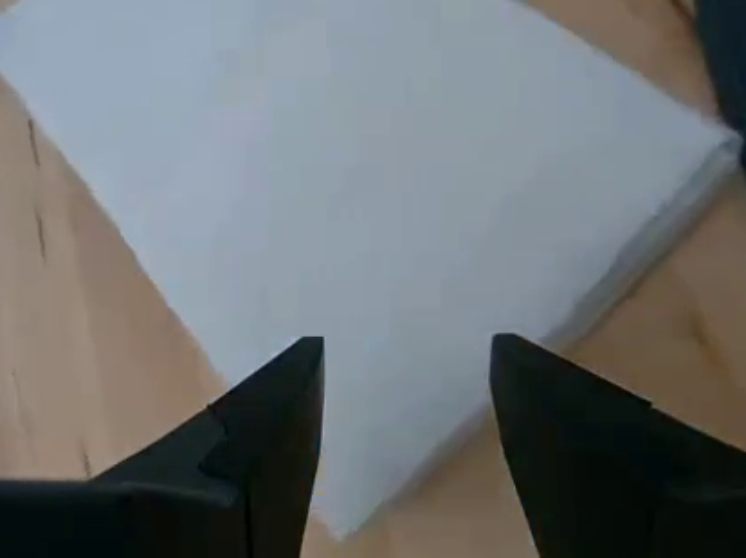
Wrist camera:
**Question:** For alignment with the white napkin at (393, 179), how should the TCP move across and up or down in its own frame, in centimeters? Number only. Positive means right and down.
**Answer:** -0.1, -2.3

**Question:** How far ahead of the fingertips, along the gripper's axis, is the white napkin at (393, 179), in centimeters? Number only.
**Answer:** 6.0

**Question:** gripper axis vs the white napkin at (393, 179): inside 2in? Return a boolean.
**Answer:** true

